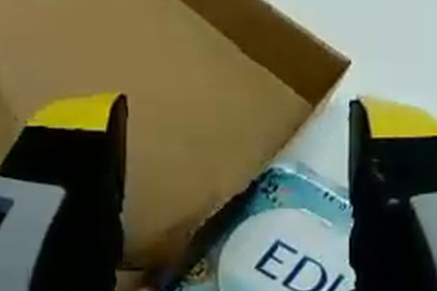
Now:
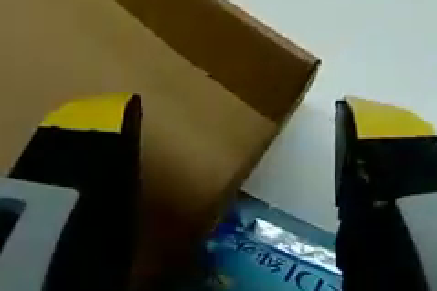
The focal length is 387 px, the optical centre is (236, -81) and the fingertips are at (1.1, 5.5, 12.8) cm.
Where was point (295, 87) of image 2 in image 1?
[330, 80]
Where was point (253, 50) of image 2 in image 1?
[302, 54]
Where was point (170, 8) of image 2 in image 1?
[244, 21]
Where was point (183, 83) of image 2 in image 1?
[247, 74]
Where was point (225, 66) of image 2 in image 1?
[280, 63]
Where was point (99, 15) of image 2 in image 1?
[184, 26]
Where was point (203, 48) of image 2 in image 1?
[265, 50]
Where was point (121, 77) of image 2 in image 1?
[198, 70]
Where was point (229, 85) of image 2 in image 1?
[281, 76]
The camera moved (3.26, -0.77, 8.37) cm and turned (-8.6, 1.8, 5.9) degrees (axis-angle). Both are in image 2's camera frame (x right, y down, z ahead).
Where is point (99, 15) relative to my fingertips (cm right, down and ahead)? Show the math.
Same point in image 1: (184, 26)
Lens distortion: too large to triangulate
Estimated depth ~ 18.0 cm
Right of the camera ~ -6.8 cm
Down from the camera ~ 4.8 cm
From the fingertips = (right, down, depth) - fingertips = (-6.8, 4.8, 18.0) - (1.1, 5.5, 12.8) = (-7.9, -0.7, 5.2) cm
Would the fingertips close on that exact spot? no
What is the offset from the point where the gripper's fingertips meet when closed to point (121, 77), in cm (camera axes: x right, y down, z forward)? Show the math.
Same point in image 1: (198, 70)
Lens distortion: too large to triangulate
Estimated depth ~ 15.3 cm
Right of the camera ~ -5.0 cm
Down from the camera ~ 6.9 cm
From the fingertips = (right, down, depth) - fingertips = (-5.0, 6.9, 15.3) - (1.1, 5.5, 12.8) = (-6.1, 1.4, 2.5) cm
Would the fingertips close on that exact spot? no
